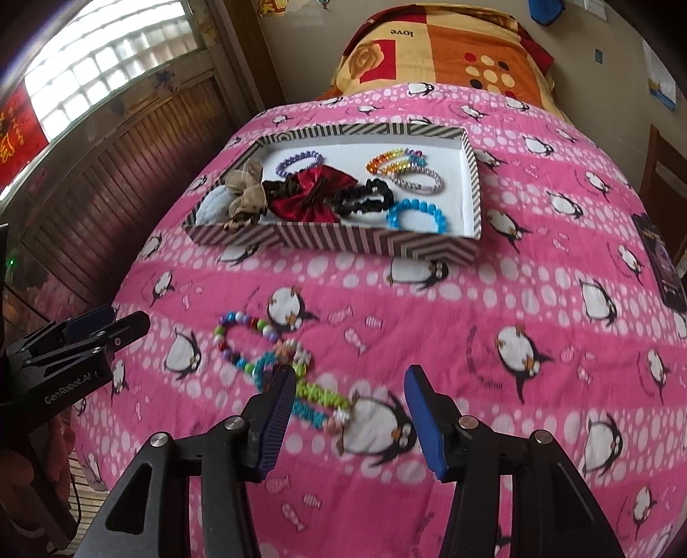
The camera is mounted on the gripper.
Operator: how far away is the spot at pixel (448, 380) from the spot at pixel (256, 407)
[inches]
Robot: Taking depth into account, the spot at pixel (256, 407) and the spot at pixel (448, 380) are 5.2 inches apart.
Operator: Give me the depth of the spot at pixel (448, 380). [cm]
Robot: The distance between the lens and the spot at pixel (448, 380) is 16.7 centimeters.
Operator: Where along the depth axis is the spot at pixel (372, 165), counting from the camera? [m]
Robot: In this image, the depth of the spot at pixel (372, 165) is roughly 0.301 meters.
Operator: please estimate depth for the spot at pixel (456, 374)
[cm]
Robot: From the viewpoint of this photo, the spot at pixel (456, 374) is 16.8 centimeters away.
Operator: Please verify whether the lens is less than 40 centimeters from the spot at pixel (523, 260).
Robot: Yes
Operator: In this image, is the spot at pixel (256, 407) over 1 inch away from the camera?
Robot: Yes
